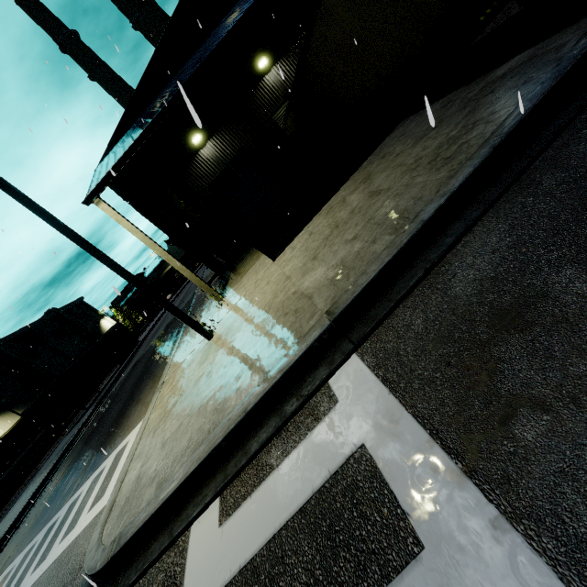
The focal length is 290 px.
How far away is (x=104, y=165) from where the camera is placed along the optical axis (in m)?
12.1

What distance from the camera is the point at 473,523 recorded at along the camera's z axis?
1.60 m

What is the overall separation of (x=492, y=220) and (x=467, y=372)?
1.84 metres

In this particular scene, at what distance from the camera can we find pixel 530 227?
2.68 meters

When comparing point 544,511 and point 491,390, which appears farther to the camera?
point 491,390

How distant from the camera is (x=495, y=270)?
104 inches

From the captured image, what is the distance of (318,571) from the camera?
2.04 m

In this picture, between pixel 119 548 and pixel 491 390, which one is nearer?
pixel 491 390

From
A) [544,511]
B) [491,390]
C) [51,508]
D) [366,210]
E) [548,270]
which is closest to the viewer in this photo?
[544,511]

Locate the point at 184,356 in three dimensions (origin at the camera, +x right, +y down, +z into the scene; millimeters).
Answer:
(-3425, 1980, 9250)

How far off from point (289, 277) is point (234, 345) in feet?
6.10

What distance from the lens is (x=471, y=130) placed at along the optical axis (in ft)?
14.4

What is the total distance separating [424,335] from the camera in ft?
9.09

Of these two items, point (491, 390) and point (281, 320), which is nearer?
point (491, 390)

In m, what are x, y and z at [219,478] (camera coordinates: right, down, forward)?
(-0.91, 2.27, 3.61)

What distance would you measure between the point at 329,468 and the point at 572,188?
328 cm

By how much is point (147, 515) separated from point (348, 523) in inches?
126

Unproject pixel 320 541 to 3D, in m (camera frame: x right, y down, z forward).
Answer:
(0.20, 1.84, 2.18)

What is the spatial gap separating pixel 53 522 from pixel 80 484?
39.9 inches

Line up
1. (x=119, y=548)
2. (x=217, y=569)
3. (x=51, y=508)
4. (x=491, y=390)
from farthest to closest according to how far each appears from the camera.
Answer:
(x=51, y=508) → (x=119, y=548) → (x=217, y=569) → (x=491, y=390)

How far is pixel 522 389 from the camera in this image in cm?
186

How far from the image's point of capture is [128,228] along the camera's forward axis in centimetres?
1002

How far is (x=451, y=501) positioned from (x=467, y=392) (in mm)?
709
